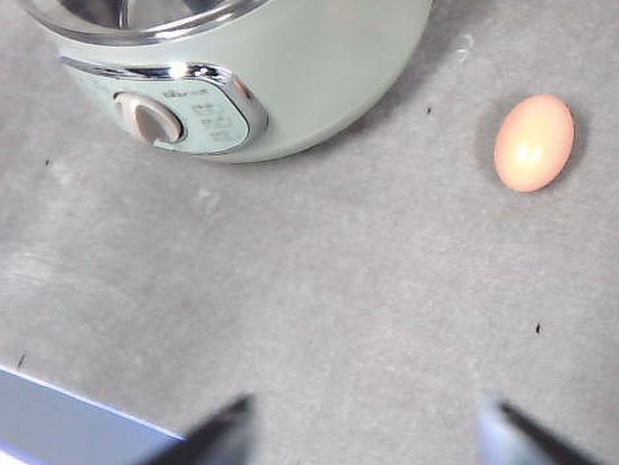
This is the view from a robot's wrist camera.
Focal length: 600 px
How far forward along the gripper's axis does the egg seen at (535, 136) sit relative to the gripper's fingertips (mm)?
Still 234 mm.

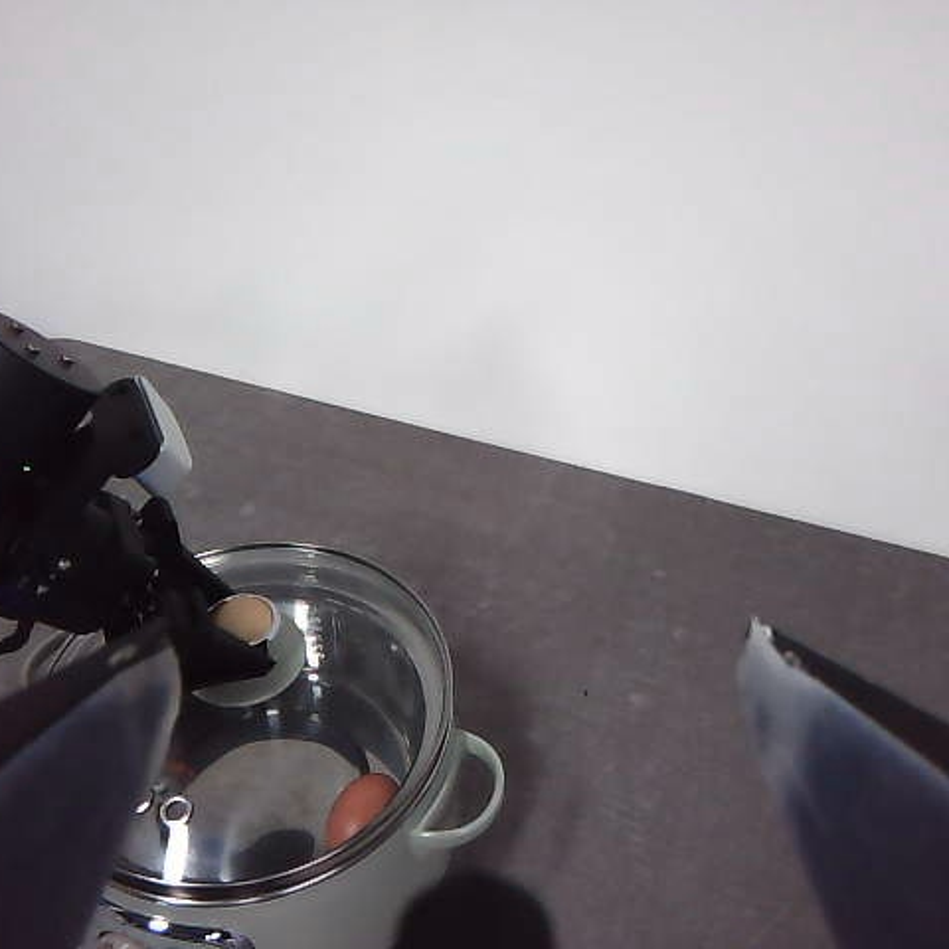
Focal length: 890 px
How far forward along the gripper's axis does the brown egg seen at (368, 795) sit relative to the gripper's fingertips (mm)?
Still 305 mm.

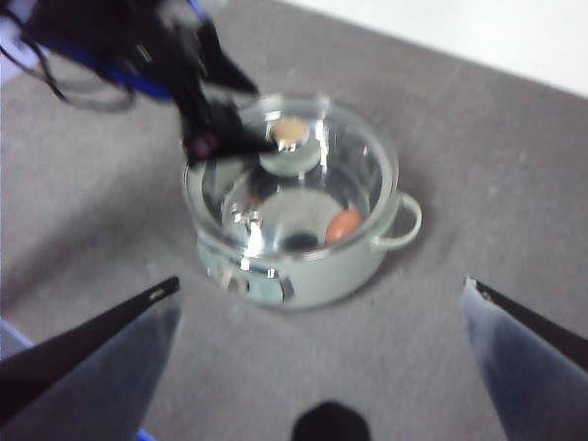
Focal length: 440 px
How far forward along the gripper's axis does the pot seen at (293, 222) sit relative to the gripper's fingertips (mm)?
Still 414 mm.

